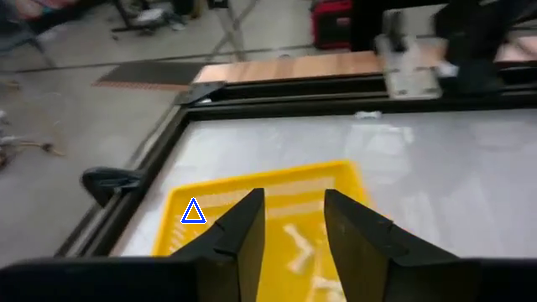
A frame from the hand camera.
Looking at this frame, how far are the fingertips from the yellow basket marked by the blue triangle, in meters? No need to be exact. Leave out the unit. 0.15
